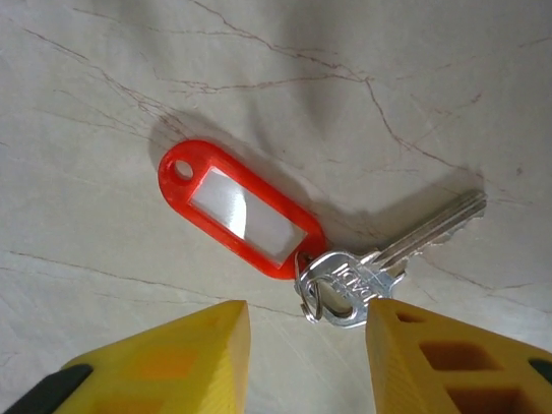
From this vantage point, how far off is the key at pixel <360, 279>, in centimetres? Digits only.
10.7

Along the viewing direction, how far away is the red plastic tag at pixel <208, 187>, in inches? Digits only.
4.1

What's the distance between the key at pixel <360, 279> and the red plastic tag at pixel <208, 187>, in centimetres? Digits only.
4.7

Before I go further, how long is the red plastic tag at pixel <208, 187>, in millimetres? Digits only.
44

